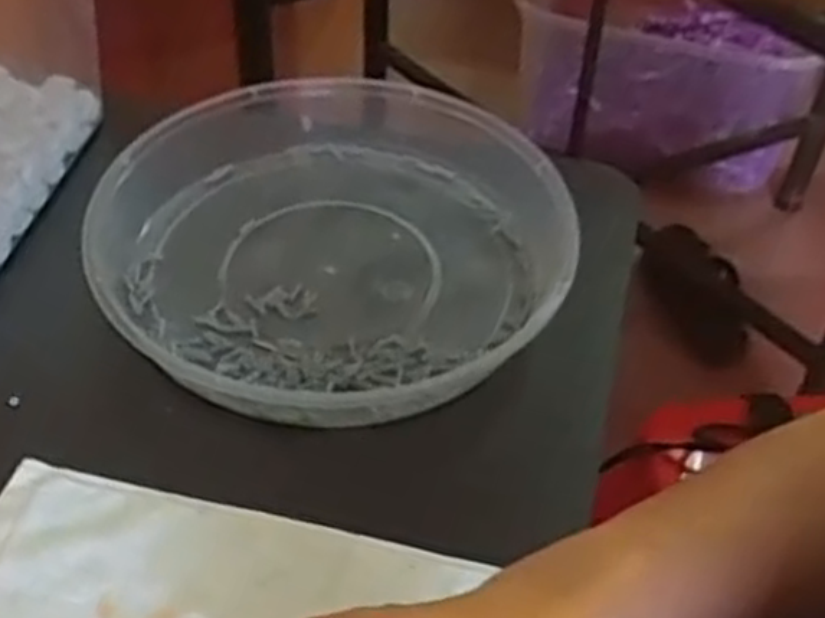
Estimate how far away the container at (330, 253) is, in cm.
55.4
